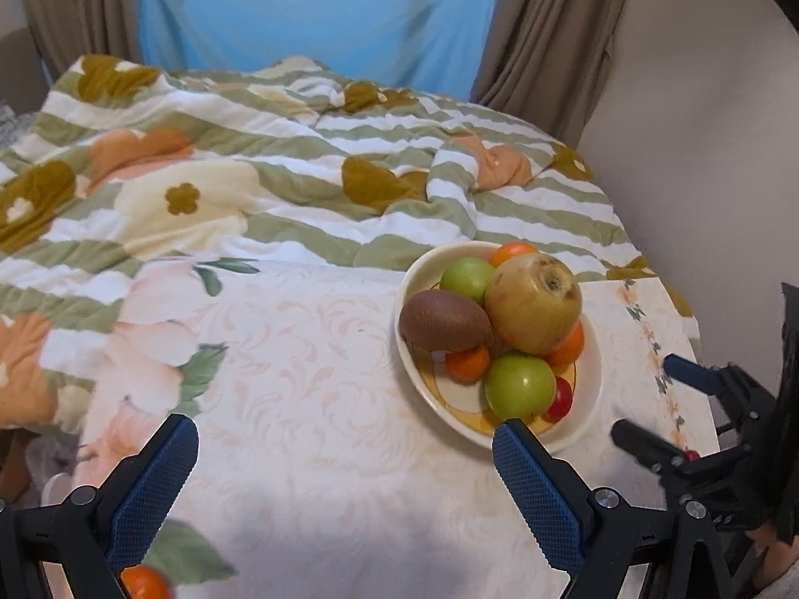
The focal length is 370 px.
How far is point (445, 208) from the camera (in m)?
0.592
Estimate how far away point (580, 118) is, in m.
1.045
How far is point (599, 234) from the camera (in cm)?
73.2
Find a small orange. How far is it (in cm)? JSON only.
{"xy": [470, 364], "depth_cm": 25.9}
